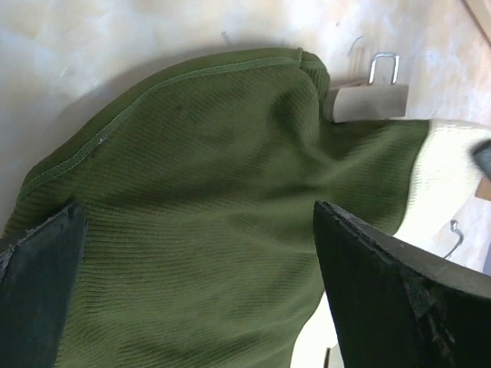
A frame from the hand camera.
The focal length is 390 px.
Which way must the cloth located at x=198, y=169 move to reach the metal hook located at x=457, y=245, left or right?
Right
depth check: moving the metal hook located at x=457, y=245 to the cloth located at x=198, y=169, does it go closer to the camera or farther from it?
Closer
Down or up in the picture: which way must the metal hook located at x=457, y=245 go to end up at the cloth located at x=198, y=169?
Up
